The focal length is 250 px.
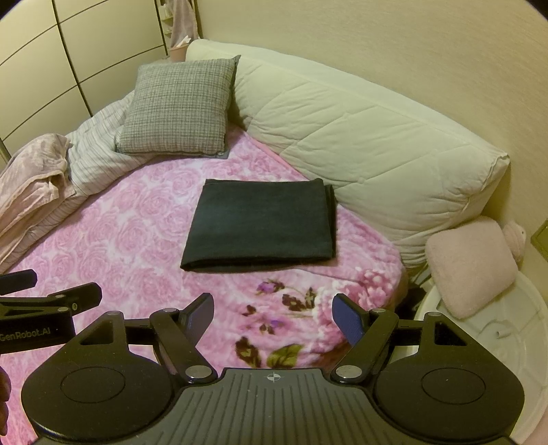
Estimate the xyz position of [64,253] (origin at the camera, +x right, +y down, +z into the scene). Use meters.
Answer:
(-0.649, 0.052, 0.641)

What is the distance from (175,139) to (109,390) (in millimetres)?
828

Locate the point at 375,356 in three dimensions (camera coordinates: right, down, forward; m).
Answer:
(0.031, 0.034, 0.064)

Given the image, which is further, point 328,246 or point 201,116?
point 201,116

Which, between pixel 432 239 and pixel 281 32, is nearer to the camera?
pixel 432 239

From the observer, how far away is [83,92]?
1.339 m

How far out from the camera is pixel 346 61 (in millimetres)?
593

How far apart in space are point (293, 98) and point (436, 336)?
678 millimetres

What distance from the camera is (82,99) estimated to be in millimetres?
1363

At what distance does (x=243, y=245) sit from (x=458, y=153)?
0.472m

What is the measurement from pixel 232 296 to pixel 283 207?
0.228m

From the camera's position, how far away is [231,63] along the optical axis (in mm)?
757

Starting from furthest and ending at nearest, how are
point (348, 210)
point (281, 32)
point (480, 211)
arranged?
point (281, 32), point (348, 210), point (480, 211)

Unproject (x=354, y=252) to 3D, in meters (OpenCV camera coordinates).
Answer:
(0.187, 0.033, 0.534)

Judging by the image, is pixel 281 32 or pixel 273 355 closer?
pixel 273 355

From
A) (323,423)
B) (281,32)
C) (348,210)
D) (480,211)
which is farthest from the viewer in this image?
(281,32)

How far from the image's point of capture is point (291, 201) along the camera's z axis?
0.590m

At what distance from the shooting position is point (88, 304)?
15.1 cm

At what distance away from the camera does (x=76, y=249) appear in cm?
64.5

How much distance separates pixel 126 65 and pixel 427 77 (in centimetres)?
198.2

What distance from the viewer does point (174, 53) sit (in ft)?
3.730

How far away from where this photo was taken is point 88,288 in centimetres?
15.4

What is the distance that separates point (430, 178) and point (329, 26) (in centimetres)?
53.7
